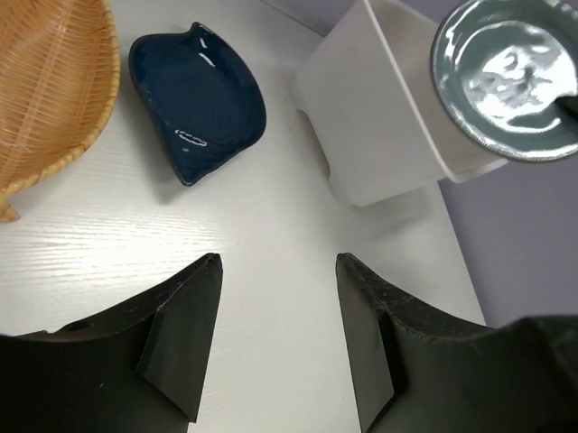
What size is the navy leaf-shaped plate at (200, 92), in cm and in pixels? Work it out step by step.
True span ≈ 15.0 cm
Opposite edges: (172, 34), (230, 158)
Span in the image = √((230 − 172)² + (158 − 34)²) = 137 px
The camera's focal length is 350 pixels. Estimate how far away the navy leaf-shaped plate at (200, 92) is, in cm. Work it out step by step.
Depth = focal length × true span / span in the image = 350 × 15.0 / 137 = 38.3 cm
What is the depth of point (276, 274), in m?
0.399
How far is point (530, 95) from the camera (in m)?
0.392
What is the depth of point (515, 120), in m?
0.388
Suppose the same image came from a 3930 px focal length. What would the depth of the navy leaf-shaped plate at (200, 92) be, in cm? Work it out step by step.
Depth = focal length × true span / span in the image = 3930 × 15.0 / 137 = 430.3 cm
